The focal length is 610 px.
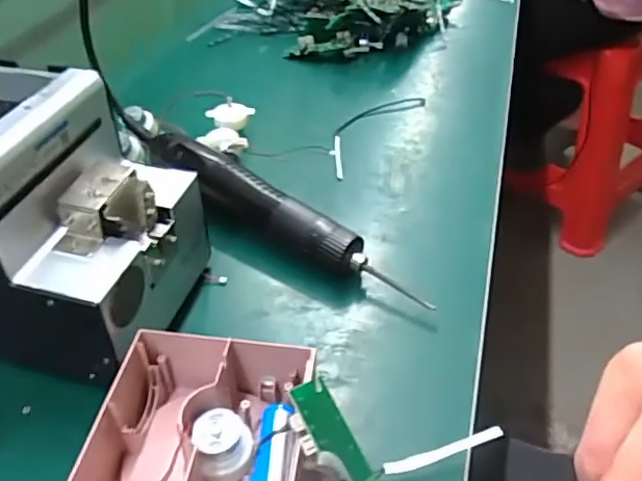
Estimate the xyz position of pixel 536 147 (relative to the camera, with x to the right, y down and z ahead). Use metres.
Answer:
(0.503, -0.222, 1.478)

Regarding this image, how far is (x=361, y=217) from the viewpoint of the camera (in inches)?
19.29

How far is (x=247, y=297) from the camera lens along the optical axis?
425 mm

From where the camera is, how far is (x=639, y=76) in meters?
1.366

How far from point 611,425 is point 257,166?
0.363 metres

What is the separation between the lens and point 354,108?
25.58 inches

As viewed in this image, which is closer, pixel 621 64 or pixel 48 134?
pixel 48 134

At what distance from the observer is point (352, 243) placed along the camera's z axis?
16.54 inches

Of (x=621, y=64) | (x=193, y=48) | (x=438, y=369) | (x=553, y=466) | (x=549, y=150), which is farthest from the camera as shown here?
(x=549, y=150)

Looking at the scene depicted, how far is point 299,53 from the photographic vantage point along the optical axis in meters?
0.710

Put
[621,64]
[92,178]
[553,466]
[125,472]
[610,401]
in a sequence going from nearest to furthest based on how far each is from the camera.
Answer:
[610,401] < [125,472] < [92,178] < [553,466] < [621,64]

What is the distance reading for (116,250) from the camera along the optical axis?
13.30 inches

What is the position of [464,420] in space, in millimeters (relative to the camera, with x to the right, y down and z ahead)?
(81, 102, 358)

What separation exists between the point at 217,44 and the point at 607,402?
652 millimetres

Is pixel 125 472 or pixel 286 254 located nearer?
pixel 125 472

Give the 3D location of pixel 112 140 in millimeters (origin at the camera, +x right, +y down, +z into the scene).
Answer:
(-136, -65, 390)

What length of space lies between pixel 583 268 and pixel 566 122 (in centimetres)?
33.8

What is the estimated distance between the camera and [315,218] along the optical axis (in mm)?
432

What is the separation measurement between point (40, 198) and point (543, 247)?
1.355 metres

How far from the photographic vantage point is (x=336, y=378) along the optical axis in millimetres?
372

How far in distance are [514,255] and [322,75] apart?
36.61 inches

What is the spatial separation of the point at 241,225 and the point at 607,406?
0.961 feet

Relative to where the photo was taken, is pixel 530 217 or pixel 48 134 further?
pixel 530 217
